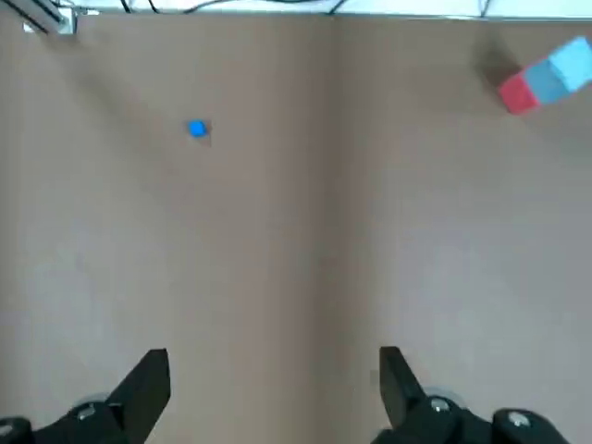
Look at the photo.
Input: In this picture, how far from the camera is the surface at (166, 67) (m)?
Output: 0.613 m
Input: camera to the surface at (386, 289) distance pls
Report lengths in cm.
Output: 63.9 cm
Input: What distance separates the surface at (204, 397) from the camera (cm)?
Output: 63.5 cm
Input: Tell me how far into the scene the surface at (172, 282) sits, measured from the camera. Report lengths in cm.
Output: 62.6 cm
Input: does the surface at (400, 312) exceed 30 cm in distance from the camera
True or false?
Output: true
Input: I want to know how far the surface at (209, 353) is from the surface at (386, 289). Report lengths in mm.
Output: 335 mm
